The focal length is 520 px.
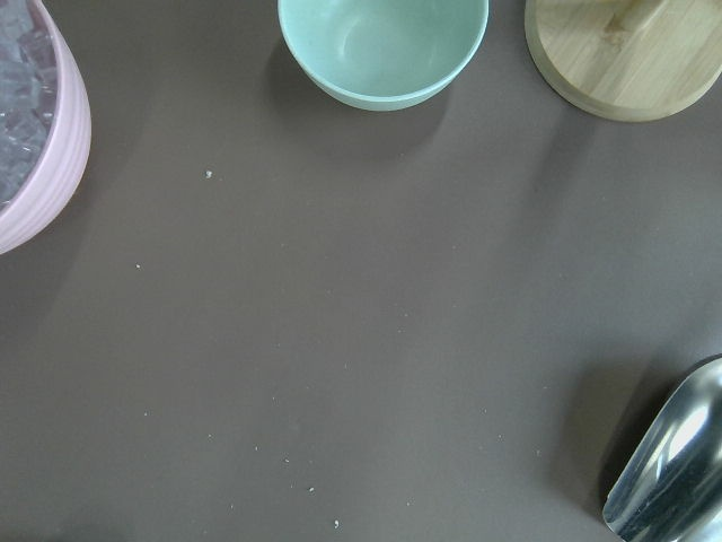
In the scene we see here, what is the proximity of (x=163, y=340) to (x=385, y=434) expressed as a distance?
0.167 m

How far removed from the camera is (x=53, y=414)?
358 mm

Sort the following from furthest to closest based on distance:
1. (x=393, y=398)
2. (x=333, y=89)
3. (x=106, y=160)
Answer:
1. (x=106, y=160)
2. (x=393, y=398)
3. (x=333, y=89)

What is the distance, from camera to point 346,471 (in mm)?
350

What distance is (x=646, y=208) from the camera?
1.221ft

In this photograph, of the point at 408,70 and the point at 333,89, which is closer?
the point at 333,89

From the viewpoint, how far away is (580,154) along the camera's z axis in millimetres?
378

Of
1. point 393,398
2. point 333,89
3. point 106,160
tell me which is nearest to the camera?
point 333,89

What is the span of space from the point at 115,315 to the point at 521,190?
0.302 m

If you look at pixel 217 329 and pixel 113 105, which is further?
pixel 113 105

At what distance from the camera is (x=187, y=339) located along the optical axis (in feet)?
1.194

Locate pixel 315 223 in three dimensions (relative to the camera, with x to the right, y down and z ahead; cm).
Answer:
(-3.4, -3.3, 37.4)

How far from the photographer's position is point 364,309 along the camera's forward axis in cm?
36.5

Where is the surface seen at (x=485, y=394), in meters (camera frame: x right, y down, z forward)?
(0.084, 0.085, 0.356)

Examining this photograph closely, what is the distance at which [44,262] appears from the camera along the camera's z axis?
37.3 cm

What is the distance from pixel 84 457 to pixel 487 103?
0.378 m

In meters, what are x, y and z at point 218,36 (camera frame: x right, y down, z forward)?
(-0.109, -0.176, 0.395)

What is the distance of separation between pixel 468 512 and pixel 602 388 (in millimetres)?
123

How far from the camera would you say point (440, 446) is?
351 millimetres

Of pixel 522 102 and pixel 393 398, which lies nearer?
pixel 393 398

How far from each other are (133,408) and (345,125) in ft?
0.817

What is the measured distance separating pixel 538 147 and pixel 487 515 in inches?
10.15

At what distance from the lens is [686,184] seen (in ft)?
1.227
